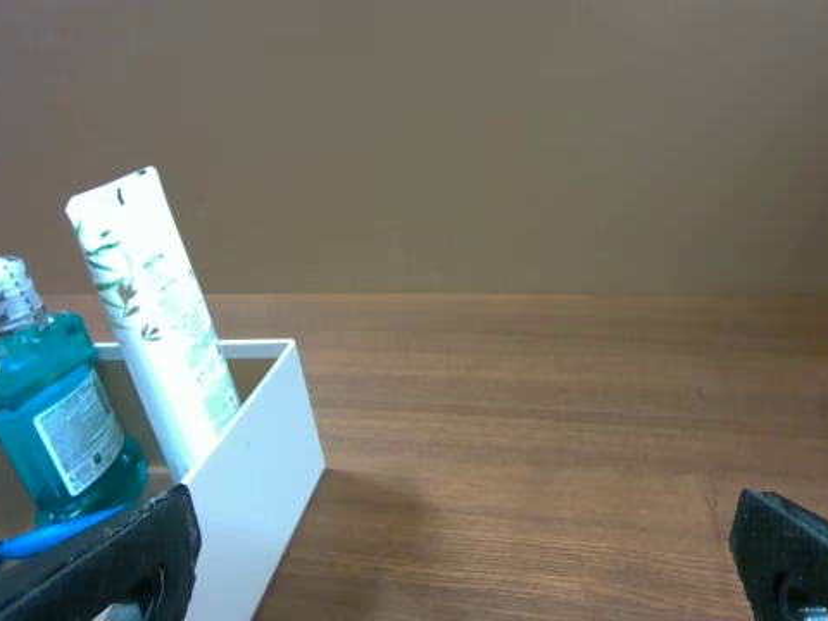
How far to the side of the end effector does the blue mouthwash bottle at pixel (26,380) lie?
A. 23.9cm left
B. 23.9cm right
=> A
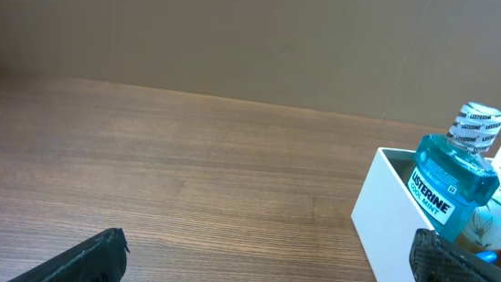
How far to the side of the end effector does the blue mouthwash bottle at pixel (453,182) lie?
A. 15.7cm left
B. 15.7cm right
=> B
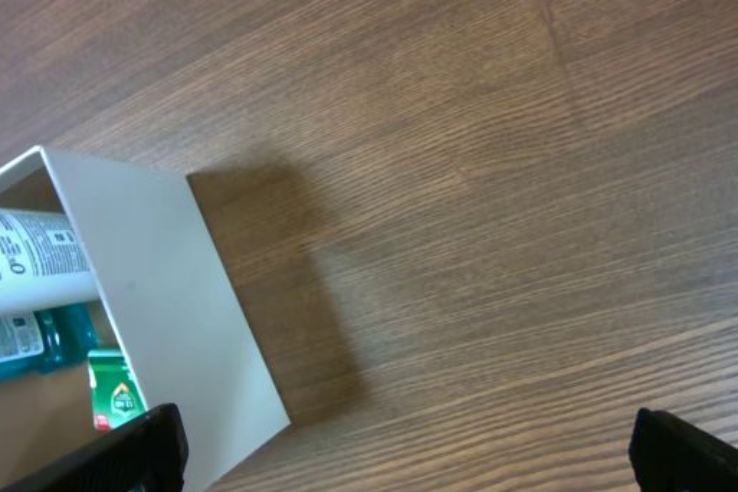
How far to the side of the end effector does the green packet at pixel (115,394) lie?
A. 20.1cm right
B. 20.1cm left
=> B
